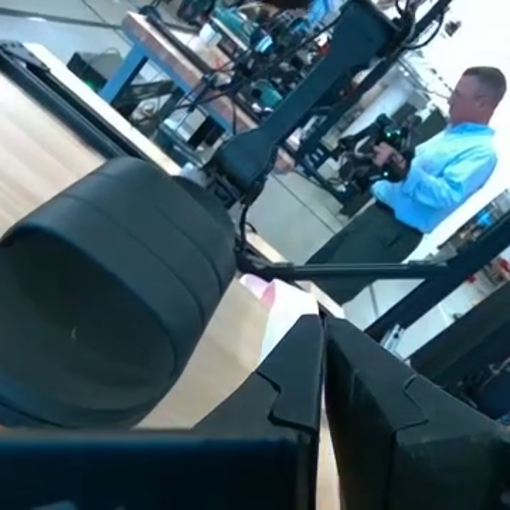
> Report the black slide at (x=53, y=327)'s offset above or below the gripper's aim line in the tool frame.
It's 29mm down.
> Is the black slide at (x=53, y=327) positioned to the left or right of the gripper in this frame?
Looks like left.
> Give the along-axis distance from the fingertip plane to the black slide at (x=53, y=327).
Still 59mm.
